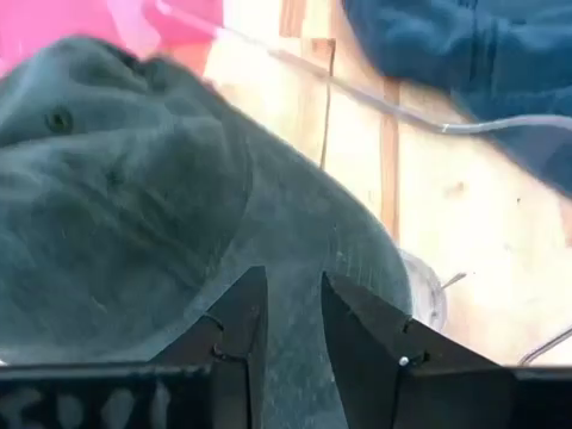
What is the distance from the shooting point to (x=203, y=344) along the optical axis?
0.063m

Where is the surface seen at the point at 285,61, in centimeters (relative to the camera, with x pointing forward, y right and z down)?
(26.5, -0.1, -10.5)

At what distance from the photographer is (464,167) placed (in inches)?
9.05

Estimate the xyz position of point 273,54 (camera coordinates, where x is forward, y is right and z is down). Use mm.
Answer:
(268, -9, -111)

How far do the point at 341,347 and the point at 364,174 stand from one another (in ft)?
0.505

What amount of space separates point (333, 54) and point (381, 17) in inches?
1.65

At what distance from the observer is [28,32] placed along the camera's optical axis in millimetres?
279

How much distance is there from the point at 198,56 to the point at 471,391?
27.1 centimetres

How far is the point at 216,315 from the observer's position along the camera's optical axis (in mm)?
74

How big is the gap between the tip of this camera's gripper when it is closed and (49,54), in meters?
0.122

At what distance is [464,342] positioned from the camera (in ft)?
0.620

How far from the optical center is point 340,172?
9.01 inches

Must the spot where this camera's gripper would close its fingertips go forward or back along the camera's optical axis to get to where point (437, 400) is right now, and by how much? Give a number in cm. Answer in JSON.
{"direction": "back", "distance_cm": 5.8}

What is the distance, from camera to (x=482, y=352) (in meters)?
0.187

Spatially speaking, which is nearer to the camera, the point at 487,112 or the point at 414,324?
the point at 414,324

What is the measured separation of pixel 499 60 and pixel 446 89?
34mm

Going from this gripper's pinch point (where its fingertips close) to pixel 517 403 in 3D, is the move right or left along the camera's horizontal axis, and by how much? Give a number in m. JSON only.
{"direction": "right", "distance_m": 0.019}

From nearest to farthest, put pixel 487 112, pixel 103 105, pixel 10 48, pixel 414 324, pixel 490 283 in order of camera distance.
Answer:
pixel 414 324 < pixel 103 105 < pixel 490 283 < pixel 487 112 < pixel 10 48

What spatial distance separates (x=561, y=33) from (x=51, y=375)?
263 mm

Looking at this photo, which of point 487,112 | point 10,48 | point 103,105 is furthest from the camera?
point 10,48

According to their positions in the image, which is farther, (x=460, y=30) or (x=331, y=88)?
(x=331, y=88)

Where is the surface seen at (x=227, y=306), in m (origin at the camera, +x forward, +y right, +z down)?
(0.078, -0.012, 0.019)

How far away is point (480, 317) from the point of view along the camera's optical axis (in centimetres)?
19.4

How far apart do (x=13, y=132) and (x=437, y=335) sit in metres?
0.141

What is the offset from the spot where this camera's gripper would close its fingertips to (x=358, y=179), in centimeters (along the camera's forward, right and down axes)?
(11.7, 3.8, -4.1)

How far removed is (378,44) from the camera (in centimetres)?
24.3

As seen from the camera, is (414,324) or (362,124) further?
(362,124)
